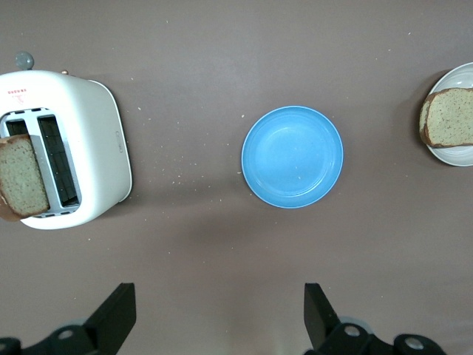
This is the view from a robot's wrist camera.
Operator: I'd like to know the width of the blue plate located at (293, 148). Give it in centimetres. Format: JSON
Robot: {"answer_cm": 19.7}
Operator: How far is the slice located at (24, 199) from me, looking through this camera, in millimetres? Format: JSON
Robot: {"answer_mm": 364}
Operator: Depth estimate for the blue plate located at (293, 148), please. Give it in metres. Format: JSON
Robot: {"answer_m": 0.565}
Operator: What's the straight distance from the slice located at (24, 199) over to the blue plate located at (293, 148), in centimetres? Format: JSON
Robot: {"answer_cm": 44.1}
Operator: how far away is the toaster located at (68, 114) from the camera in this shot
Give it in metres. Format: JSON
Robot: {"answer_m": 0.383}
